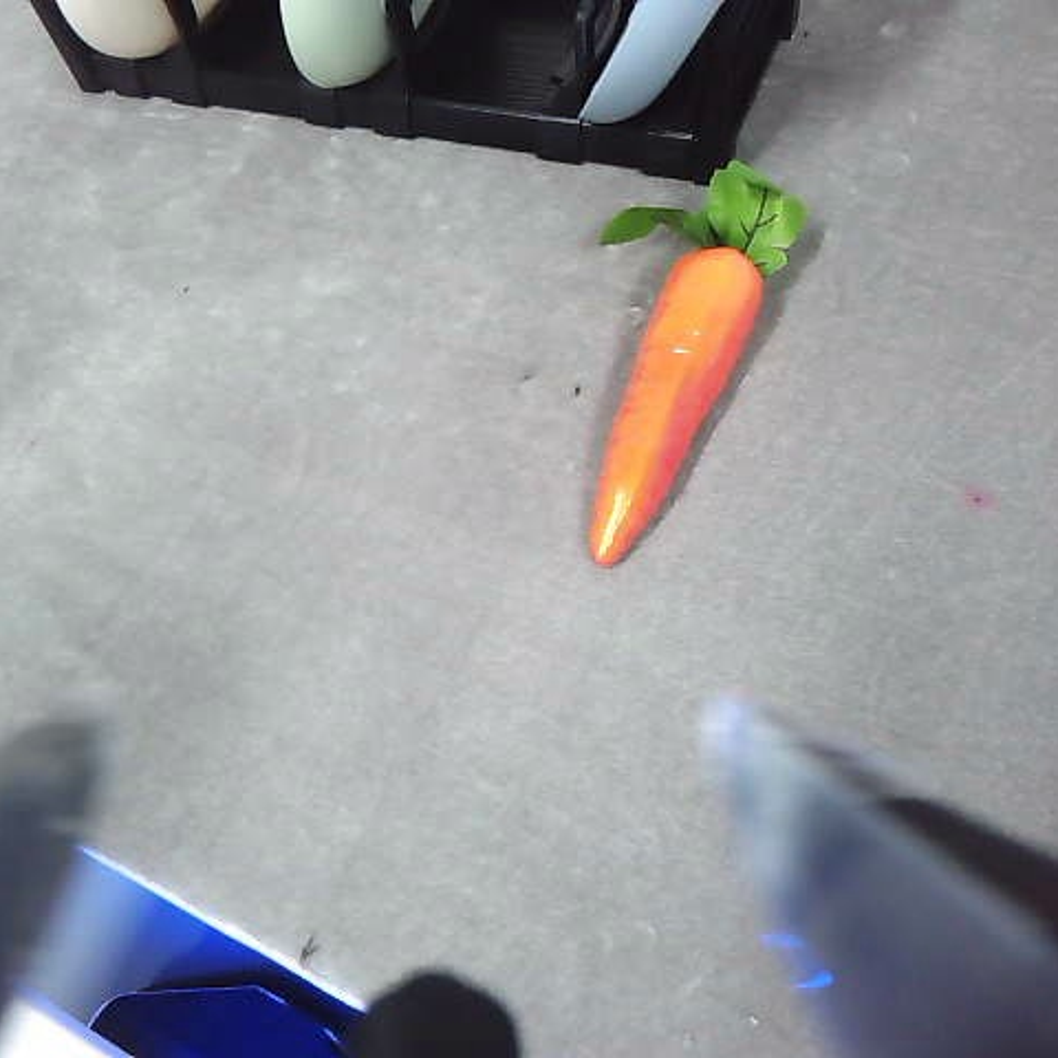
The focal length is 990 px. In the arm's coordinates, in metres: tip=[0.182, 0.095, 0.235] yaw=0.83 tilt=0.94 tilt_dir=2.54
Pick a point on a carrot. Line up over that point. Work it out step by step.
Carrot: at (677, 397)
Where the gripper would land: (536, 972)
Offset right in the image ≈ 0.068 m
Offset up in the image ≈ 0.199 m
Image right, in the arm's axes = (cos(yaw), sin(yaw)) = (cos(0.83), sin(0.83)) = (0.675, 0.738)
Image up, in the arm's axes = (-sin(yaw), cos(yaw)) = (-0.738, 0.675)
Move = offset right × image right + offset up × image up = 0.068 × (0.675, 0.738) + 0.199 × (-0.738, 0.675) = (-0.101, 0.185) m
New position = tip + move = (0.182, 0.095) + (-0.101, 0.185) = (0.081, 0.280) m
Length of the move = √((-0.101)² + 0.185²) = 0.211 m
Lined up to begin with (within 0.02 m)? 0.211 ≥ 0.02, so no
